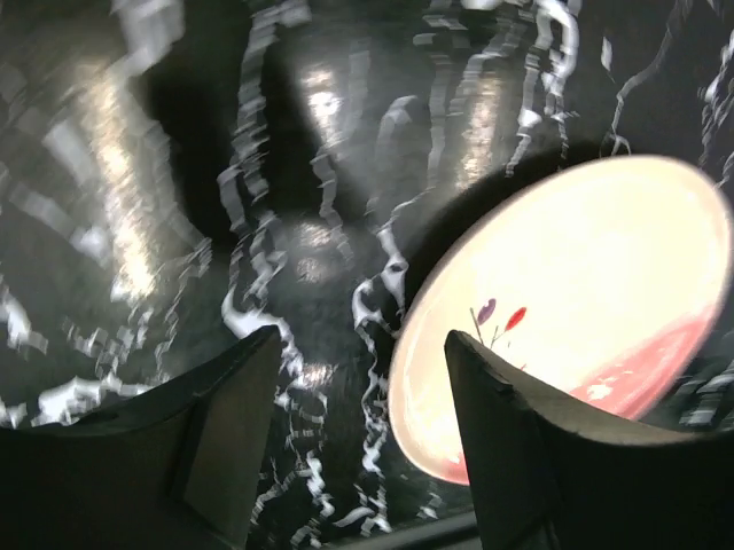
### Can the camera see the pink-and-cream plate right now? (yes/no)
Yes.

